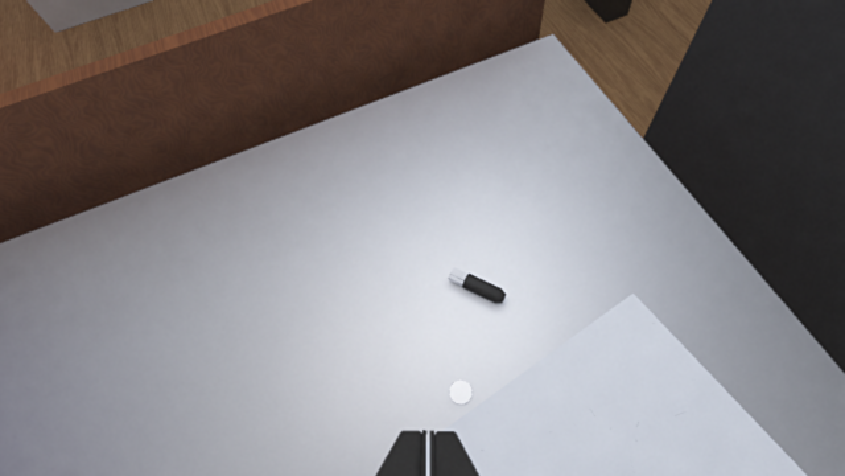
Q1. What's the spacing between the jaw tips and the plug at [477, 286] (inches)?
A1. approx 11.1 inches

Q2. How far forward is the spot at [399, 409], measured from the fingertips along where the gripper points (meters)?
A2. 0.232 meters more.

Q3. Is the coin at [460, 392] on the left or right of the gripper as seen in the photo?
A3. Right, judging by the image.

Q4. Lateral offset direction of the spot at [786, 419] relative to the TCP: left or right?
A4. Looks like right.

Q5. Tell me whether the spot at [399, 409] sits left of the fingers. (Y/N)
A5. Y.

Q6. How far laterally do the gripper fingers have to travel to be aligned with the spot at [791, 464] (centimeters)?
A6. From here, 27.3 centimeters to the right.

